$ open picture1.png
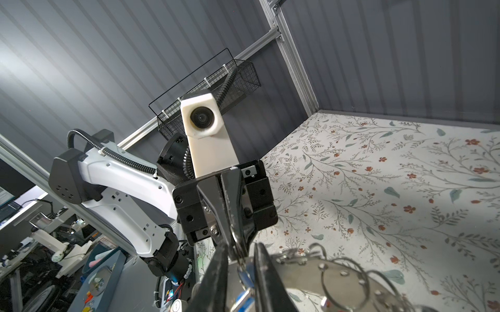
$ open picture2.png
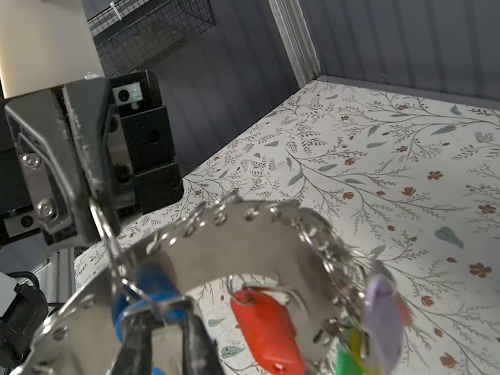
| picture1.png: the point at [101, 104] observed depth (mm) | 618 |
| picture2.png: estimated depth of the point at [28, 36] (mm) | 124 |
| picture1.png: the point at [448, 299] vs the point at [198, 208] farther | point at [448, 299] |
